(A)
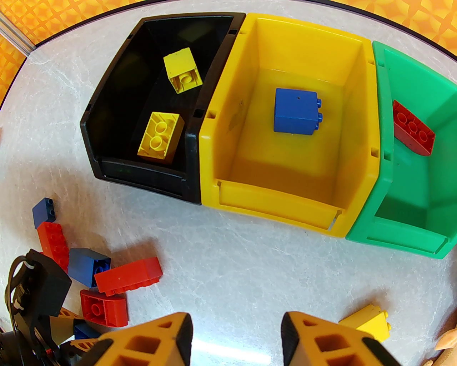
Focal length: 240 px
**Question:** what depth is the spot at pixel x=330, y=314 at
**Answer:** 19.3 centimetres

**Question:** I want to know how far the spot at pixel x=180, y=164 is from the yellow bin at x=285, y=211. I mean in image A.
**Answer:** 11.5 centimetres

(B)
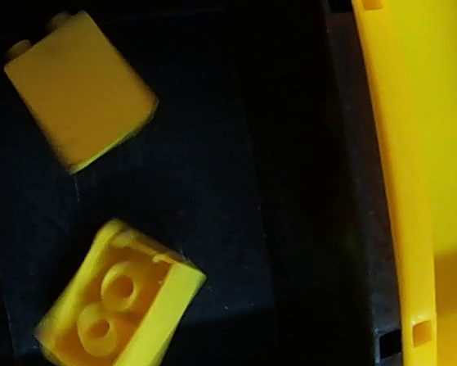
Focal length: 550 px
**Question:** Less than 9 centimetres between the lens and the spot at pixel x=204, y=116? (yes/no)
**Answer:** No

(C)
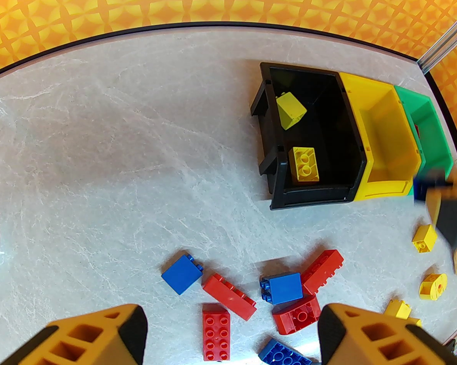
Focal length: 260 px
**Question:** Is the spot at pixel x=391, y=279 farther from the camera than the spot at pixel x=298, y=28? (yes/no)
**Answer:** No

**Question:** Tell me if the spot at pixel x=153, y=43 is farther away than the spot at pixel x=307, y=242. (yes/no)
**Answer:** Yes

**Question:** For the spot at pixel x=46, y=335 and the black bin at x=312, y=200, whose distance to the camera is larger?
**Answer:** The black bin at x=312, y=200

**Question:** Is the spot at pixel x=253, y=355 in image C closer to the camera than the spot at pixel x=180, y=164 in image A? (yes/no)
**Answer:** No

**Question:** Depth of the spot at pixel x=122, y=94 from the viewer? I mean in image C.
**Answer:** 34.9 centimetres

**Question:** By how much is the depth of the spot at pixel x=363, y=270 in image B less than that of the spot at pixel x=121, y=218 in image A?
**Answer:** 10.2 centimetres

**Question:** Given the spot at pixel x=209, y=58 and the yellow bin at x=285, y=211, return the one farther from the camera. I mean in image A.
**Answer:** The spot at pixel x=209, y=58

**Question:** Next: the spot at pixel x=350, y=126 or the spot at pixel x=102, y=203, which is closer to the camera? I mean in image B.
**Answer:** The spot at pixel x=350, y=126

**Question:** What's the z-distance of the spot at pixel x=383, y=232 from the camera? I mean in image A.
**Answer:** 16.1 centimetres

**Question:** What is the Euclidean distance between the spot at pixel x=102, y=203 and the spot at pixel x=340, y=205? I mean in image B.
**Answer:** 8.7 centimetres

